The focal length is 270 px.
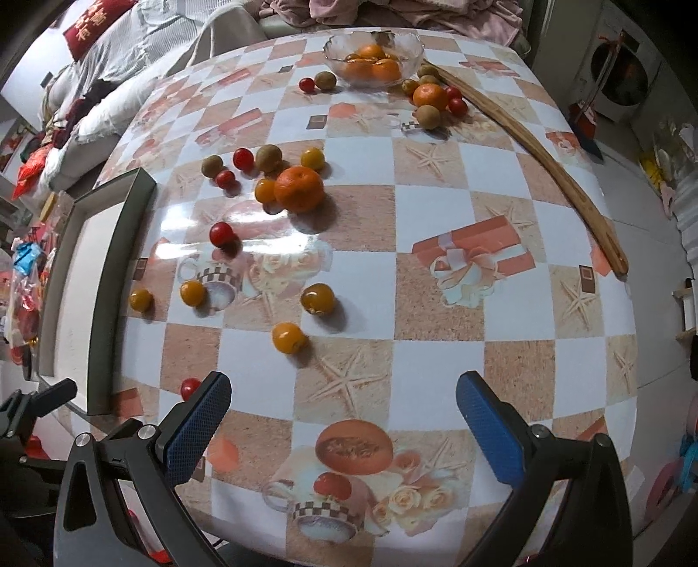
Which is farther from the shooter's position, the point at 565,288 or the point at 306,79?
the point at 306,79

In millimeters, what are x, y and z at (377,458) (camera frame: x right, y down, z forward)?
(24, 109, 158)

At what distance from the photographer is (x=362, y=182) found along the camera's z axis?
21.3cm

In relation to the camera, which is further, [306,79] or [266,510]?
[306,79]

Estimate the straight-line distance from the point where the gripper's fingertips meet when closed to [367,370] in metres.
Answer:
0.050

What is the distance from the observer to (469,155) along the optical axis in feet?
0.686

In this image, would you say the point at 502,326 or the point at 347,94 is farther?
the point at 347,94

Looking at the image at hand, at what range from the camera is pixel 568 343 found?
0.511 ft

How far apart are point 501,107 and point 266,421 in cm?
39.3

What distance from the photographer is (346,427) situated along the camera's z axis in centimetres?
16.7

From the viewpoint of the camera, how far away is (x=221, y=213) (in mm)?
226

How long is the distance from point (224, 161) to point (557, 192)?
1.148 ft

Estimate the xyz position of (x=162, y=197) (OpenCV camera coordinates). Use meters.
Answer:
(-0.212, -0.119, 0.249)

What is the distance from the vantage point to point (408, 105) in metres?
0.235

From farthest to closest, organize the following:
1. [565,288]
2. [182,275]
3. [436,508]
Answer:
[182,275]
[565,288]
[436,508]

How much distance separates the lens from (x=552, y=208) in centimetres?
18.5

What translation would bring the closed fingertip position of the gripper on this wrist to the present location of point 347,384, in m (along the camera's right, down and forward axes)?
(0.002, 0.021, 0.045)

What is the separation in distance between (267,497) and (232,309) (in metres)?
0.150

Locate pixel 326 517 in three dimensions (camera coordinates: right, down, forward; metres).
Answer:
(-0.012, 0.157, 0.144)

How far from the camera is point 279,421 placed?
0.567 feet

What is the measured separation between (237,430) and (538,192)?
334mm

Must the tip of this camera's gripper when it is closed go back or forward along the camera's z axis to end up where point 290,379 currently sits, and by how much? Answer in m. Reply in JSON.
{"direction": "forward", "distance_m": 0.051}

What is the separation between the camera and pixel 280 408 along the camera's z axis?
17.5 centimetres

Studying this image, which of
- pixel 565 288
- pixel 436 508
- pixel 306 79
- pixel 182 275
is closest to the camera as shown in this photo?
pixel 436 508

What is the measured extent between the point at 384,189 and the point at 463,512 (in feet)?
0.862

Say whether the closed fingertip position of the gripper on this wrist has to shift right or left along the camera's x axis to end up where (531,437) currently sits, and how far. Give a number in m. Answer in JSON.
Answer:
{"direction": "right", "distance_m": 0.057}

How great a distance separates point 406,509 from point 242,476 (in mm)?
123
